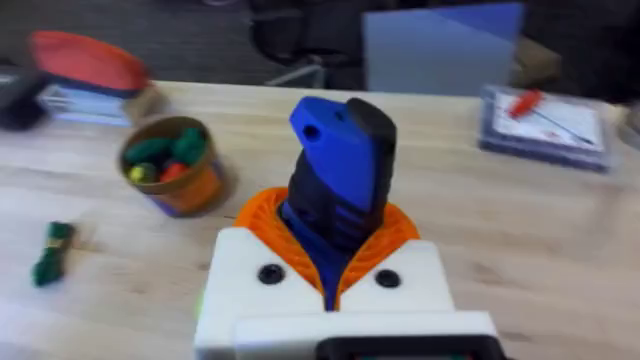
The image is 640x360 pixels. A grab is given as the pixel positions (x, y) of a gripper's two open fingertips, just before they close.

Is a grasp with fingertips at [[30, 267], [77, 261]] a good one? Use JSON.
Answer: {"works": true}

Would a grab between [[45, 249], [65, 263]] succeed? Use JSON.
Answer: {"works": false, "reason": "slips"}

